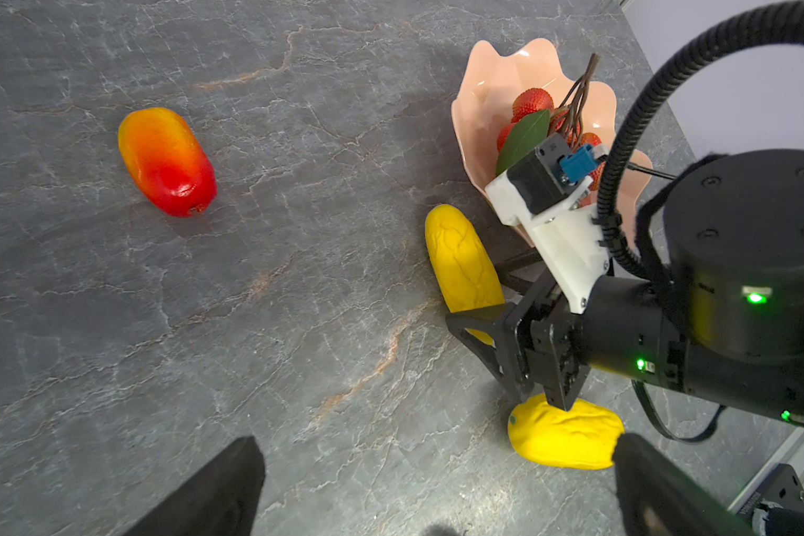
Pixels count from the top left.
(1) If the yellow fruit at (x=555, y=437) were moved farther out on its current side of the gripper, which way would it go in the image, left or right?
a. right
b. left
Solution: a. right
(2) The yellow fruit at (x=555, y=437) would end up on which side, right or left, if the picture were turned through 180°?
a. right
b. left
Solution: b. left
